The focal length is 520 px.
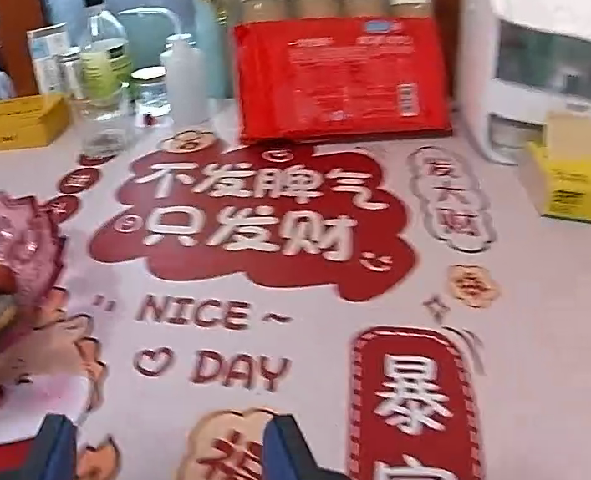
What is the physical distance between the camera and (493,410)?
34.6 centimetres

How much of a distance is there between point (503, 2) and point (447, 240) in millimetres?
275

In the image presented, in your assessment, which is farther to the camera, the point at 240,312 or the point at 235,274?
the point at 235,274

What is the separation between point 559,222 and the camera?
545 mm

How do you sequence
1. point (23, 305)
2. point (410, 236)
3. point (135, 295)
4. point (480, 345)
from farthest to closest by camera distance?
point (410, 236)
point (135, 295)
point (480, 345)
point (23, 305)

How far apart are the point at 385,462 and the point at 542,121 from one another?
468mm

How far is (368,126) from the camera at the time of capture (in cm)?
64.9

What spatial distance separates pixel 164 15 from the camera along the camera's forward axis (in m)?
0.748

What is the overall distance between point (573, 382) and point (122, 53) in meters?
0.693

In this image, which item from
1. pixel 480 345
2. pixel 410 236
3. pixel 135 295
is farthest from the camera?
pixel 410 236

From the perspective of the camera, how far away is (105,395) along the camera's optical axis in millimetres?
340

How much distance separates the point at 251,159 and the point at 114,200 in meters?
0.175

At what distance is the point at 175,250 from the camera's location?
481 millimetres

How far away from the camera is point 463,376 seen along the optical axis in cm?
37.0

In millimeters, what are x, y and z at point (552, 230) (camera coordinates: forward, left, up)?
(532, -296, 17)

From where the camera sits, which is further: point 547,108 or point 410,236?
point 547,108

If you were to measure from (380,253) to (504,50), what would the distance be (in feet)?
0.995

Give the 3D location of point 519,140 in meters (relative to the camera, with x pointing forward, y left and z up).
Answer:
(0.609, -0.294, 0.130)

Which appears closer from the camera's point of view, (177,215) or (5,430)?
(5,430)

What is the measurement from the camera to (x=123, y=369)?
1.188ft

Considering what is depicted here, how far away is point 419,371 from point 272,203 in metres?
0.251

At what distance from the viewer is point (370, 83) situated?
63.0 centimetres

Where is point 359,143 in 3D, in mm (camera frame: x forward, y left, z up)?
(671, -88, 128)
